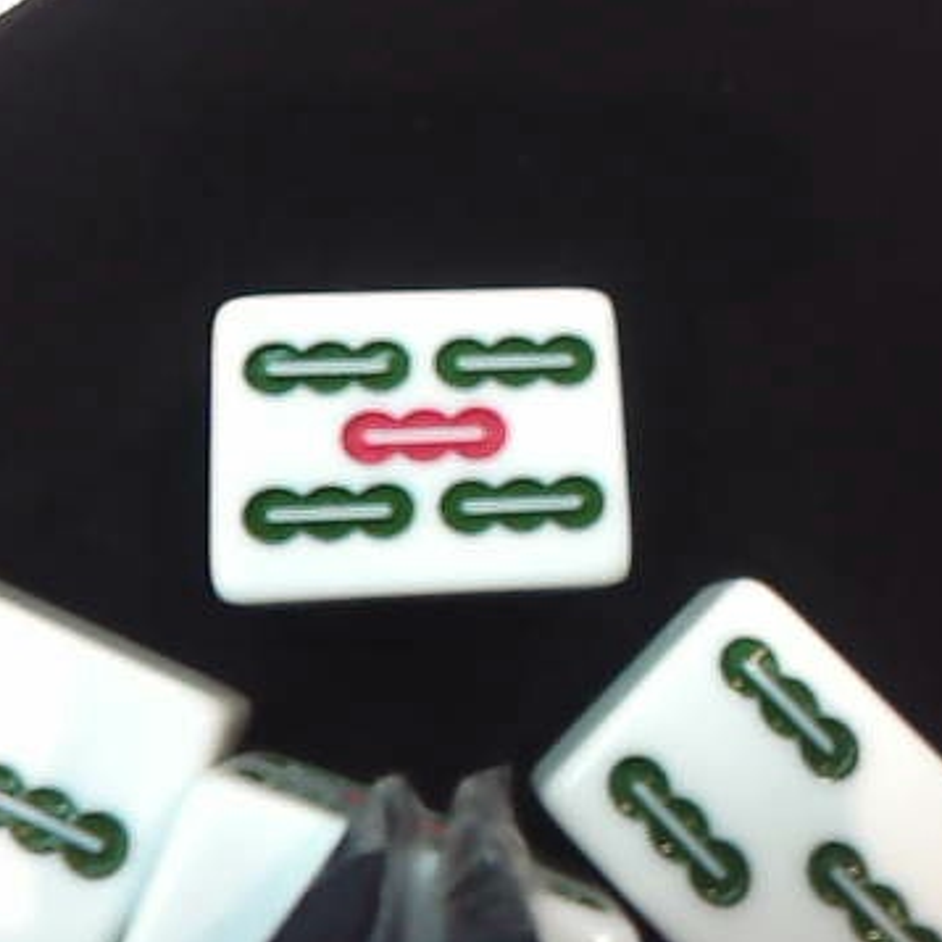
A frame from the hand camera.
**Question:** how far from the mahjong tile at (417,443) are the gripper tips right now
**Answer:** 44 mm

